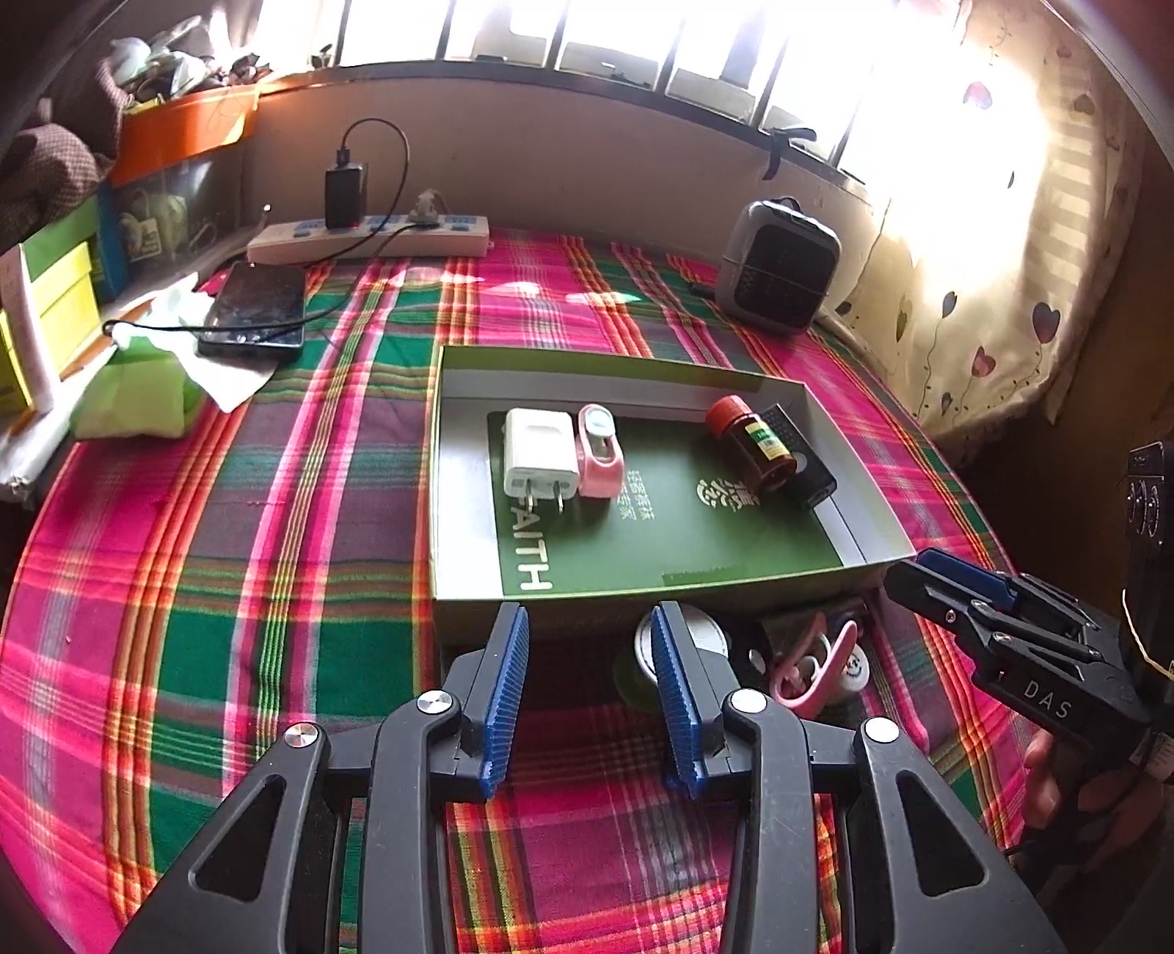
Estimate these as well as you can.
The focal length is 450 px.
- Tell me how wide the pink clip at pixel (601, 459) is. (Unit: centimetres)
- 2.1 centimetres, roughly.
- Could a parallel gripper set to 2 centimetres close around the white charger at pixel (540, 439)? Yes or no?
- no
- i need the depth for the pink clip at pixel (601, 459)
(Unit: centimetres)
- I'd say 20.9 centimetres.
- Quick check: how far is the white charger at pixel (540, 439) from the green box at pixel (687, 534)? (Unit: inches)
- About 3.3 inches, straight-line.
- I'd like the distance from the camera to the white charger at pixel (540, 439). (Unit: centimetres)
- Approximately 20.6 centimetres.
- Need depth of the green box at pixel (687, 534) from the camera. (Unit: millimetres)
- Looks like 216 millimetres.
